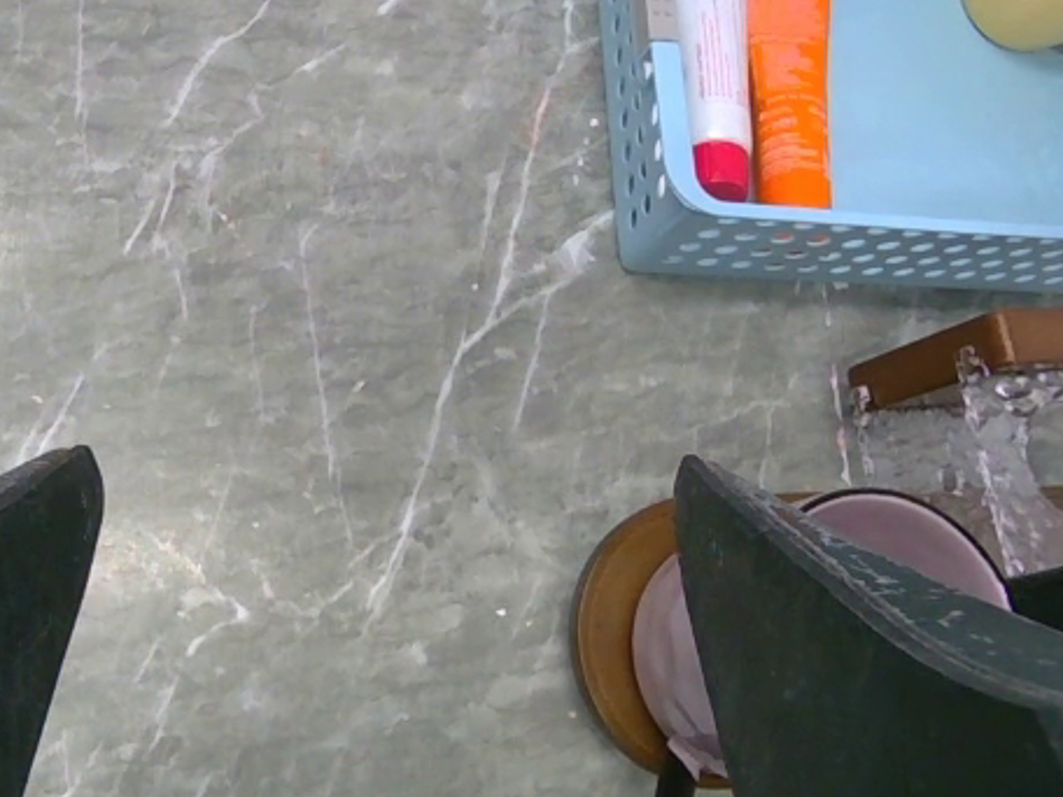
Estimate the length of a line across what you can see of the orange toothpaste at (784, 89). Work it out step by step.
True size ≈ 3.1 cm
Endpoints: (752, 90), (826, 89)
Size in pixels = √((826 − 752)² + (90 − 89)²) = 74 px
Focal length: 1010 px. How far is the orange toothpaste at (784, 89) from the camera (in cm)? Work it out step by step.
Distance from the camera = focal length × true size / size in pixels = 1010 × 3.1 / 74 = 42.3 cm
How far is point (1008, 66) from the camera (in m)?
0.49
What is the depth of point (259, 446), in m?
0.37
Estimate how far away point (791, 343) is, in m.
0.42
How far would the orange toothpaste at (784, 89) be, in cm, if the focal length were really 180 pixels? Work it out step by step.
Distance from the camera = focal length × true size / size in pixels = 180 × 3.1 / 74 = 7.5 cm
